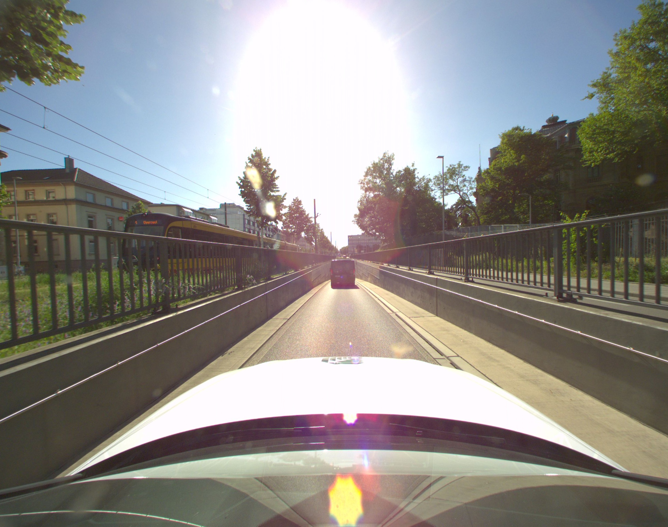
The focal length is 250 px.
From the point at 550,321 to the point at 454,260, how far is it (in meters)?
3.35

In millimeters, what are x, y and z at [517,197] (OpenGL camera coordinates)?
(21309, 7634, -29825)

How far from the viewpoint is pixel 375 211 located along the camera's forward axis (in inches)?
1989

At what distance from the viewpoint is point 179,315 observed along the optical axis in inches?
132

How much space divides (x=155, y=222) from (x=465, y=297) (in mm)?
12532

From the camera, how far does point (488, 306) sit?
462 cm

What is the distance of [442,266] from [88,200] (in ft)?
175

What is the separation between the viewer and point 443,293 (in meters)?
6.61

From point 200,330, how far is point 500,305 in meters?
4.87

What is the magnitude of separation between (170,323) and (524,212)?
120 feet

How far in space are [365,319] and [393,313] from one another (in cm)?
127

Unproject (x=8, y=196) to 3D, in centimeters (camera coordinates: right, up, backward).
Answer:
(-1691, 331, -1281)

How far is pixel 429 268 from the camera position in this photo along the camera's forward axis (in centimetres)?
833

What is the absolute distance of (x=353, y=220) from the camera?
2313 inches

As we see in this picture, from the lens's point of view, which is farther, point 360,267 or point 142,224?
point 360,267

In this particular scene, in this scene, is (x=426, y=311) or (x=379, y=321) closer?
(x=379, y=321)

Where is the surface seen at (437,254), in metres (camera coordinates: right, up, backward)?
(3.00, 0.21, -7.62)

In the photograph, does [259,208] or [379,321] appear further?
[259,208]

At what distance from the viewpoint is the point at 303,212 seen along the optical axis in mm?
21468

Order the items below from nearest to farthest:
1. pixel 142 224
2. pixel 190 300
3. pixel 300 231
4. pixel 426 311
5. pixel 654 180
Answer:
pixel 190 300 < pixel 426 311 < pixel 142 224 < pixel 300 231 < pixel 654 180

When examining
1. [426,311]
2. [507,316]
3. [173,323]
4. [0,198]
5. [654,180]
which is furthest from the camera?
[654,180]

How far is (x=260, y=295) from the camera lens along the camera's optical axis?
670 centimetres

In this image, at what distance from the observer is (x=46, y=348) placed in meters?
2.01
